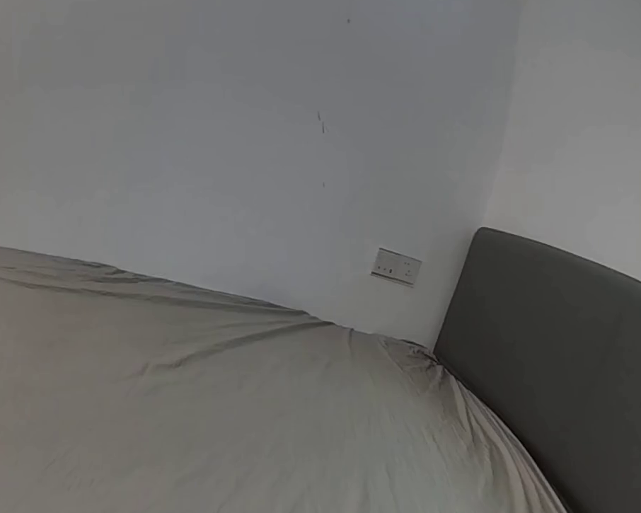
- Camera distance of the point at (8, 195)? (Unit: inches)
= 44.4
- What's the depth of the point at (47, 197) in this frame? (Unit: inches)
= 45.9
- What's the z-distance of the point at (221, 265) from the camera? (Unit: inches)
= 52.8
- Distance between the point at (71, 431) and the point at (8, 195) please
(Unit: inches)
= 43.9
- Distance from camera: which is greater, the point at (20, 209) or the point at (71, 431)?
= point at (20, 209)
